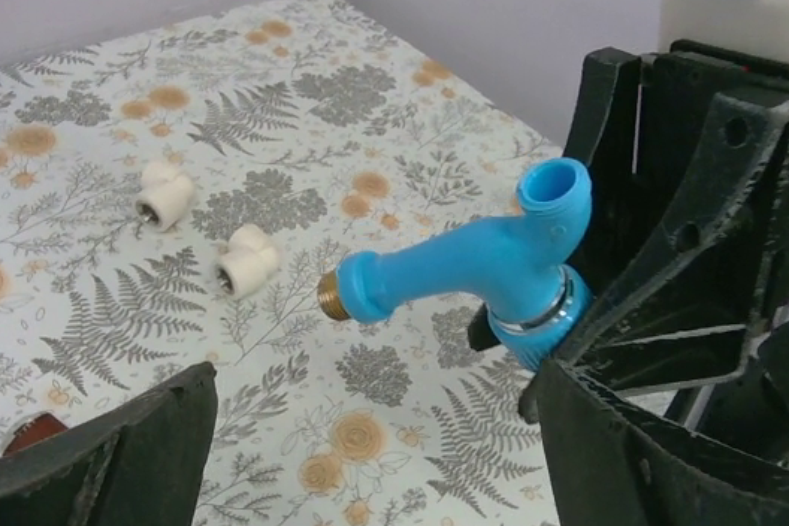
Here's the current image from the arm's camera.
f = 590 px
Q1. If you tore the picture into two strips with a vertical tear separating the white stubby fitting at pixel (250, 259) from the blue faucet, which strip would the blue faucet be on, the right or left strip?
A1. right

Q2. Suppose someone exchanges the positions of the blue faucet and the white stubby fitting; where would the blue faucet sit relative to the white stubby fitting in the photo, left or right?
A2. left

